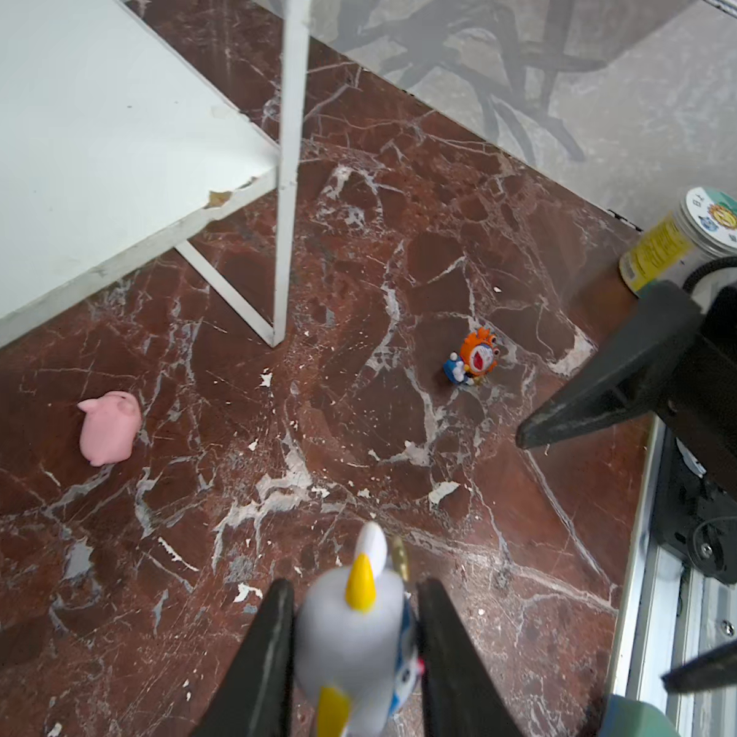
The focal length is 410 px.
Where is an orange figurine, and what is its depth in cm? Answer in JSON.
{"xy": [467, 366], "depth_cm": 34.7}
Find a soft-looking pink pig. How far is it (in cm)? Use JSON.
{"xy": [111, 428], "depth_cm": 26.4}
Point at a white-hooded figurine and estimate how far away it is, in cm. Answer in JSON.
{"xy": [357, 664], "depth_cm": 7.8}
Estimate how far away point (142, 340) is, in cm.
31.8
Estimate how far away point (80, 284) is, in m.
0.155
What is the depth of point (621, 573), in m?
0.318
